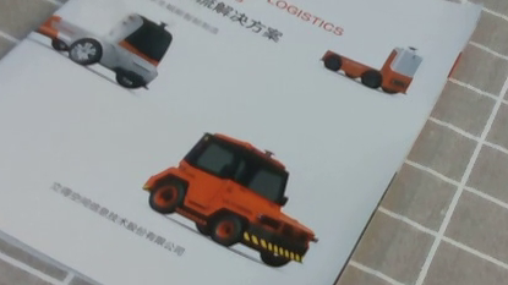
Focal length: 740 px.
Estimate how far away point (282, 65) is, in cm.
43.6
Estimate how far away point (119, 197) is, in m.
0.361
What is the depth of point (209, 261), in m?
0.351
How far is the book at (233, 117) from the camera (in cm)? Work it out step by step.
Real size ≈ 21.1 cm
Opposite edges: (45, 20), (382, 194)
Size in pixels = √((382 − 45)² + (194 − 20)²) = 379 px
Depth = focal length × real size / size in pixels = 740 × 21.1 / 379 = 41.2 cm
